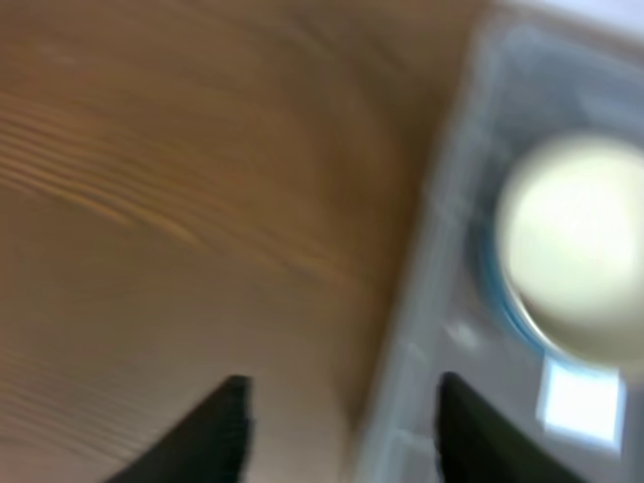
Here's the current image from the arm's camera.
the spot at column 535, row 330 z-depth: 29.0 cm.
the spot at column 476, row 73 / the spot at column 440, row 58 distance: 4.0 cm.
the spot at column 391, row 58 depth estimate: 43.5 cm.
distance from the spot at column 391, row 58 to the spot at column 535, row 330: 29.4 cm.
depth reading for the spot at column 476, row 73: 43.9 cm.
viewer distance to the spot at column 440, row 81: 43.4 cm.
